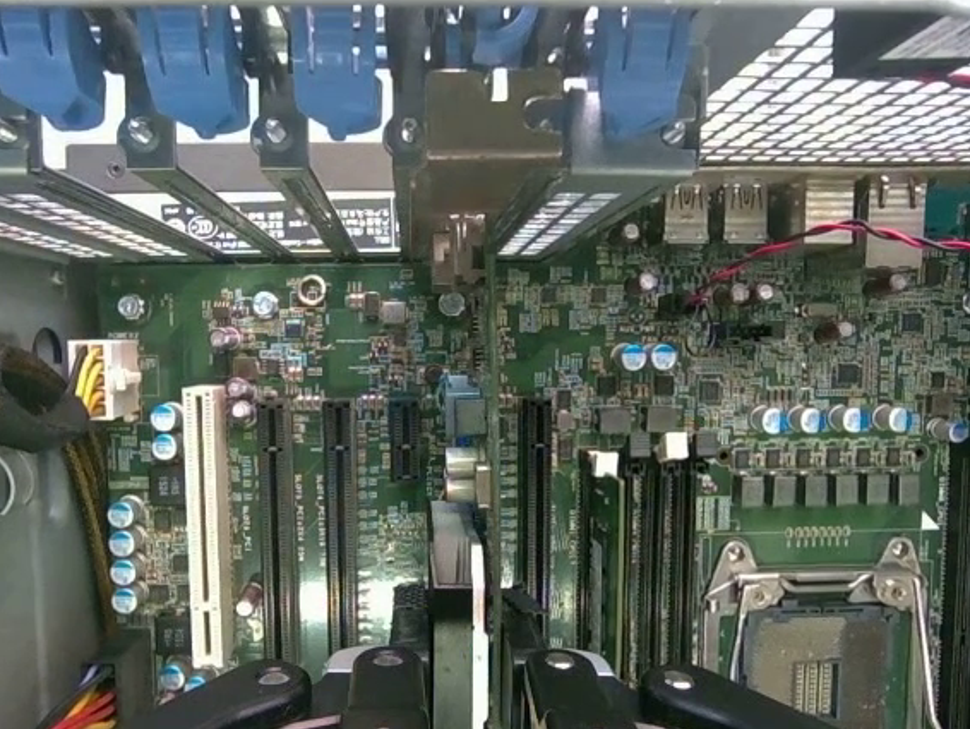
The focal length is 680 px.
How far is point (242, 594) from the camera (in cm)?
21.3
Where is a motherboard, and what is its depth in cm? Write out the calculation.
Position in the image: (696, 458)
Opposite edges: (109, 432), (949, 504)
Size in pixels = √((949 − 109)² + (504 − 432)²) = 843 px
Actual size ≈ 27.5 cm
Depth = focal length × actual size / size in pixels = 680 × 27.5 / 843 = 22.2 cm
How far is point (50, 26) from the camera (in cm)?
8.7
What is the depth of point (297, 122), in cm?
10.1
